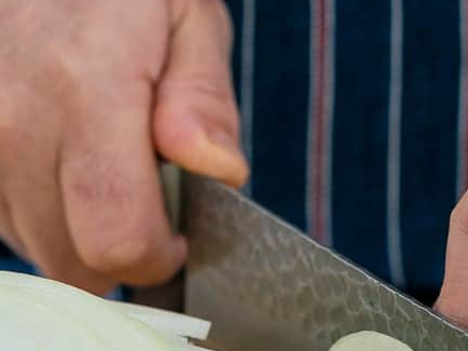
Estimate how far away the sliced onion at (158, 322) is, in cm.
74.5
